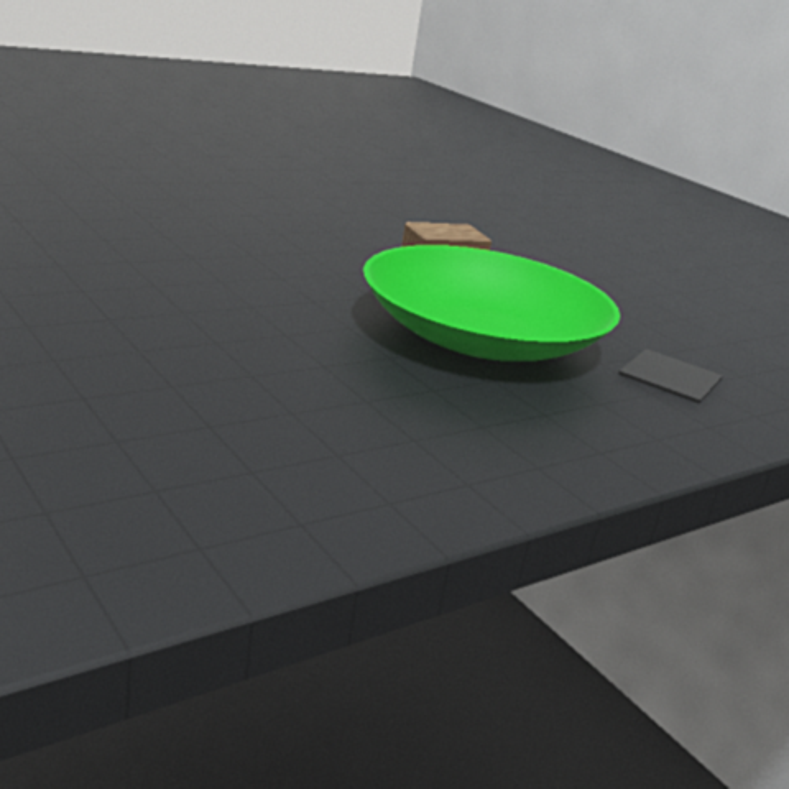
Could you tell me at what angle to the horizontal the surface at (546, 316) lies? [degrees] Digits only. 27
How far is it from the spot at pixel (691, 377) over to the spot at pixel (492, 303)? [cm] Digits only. 14
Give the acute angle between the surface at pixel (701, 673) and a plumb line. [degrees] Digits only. 0
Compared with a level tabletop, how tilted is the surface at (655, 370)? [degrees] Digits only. 0
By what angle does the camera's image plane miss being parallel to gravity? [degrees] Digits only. 25
